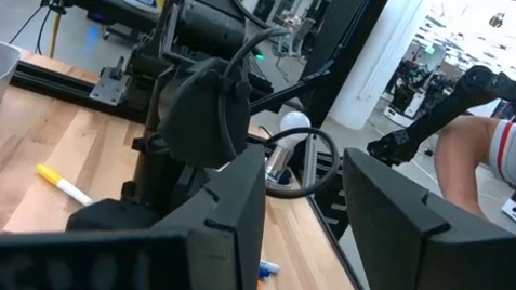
Measured left/right from the fingertips, the yellow marker near (51, 176) sits twenty-nine centimetres left.
From the lens, the yellow marker near (51, 176) is about forty-four centimetres away.
According to the wrist camera, the yellow marker near (51, 176) sits relative to the claw's center line at eighteen centimetres down.
